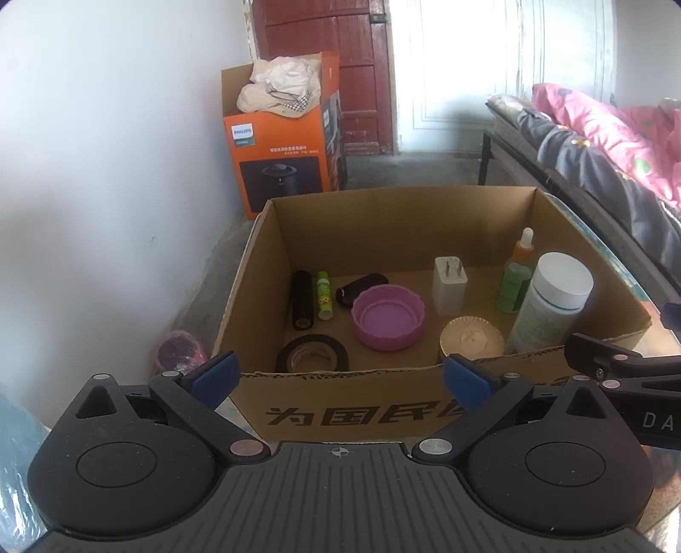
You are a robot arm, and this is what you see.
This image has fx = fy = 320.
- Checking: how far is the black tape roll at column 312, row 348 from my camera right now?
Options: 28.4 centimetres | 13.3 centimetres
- 28.4 centimetres
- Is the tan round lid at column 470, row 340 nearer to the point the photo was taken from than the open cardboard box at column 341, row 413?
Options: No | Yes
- No
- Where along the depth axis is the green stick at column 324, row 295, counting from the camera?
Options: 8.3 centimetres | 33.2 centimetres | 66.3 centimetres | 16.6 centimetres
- 33.2 centimetres
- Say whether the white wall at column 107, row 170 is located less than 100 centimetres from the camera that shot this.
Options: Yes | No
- Yes
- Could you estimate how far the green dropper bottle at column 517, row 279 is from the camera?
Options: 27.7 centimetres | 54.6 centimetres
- 27.7 centimetres
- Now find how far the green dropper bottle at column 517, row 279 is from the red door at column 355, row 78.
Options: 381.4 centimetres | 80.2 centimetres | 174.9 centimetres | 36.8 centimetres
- 174.9 centimetres
